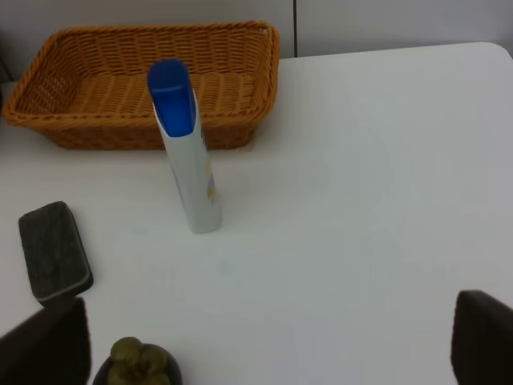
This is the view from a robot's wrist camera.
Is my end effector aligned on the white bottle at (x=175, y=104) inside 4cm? No
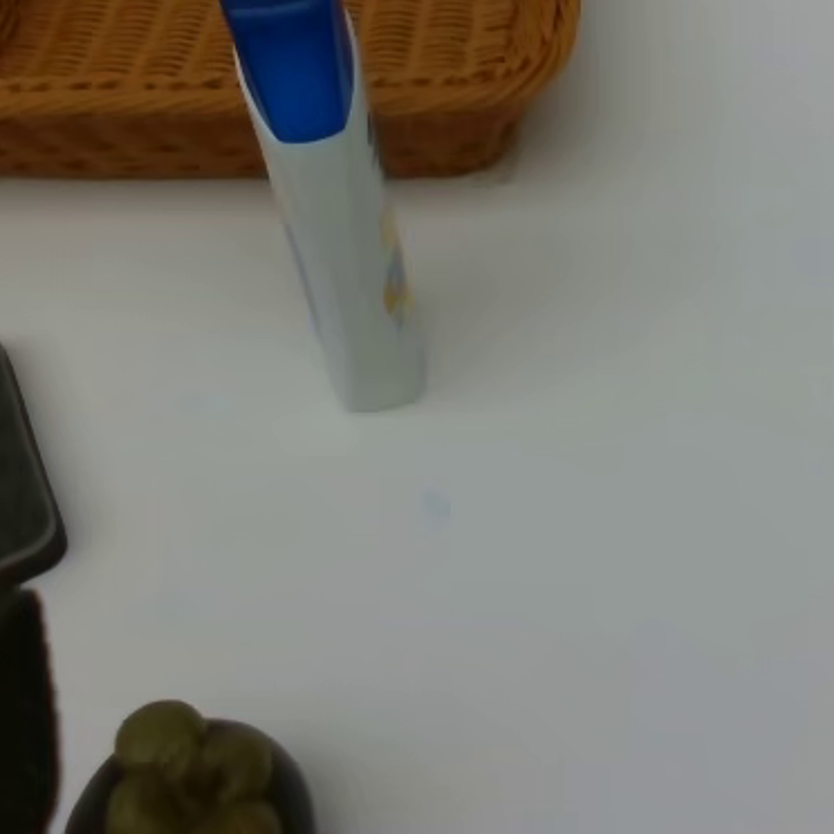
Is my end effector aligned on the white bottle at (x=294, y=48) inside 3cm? No
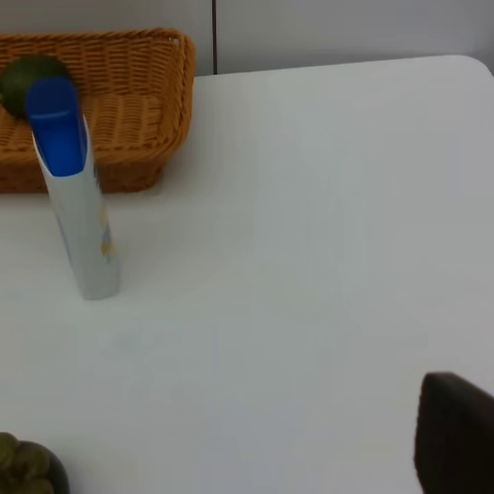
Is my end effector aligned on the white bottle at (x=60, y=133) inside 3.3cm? No
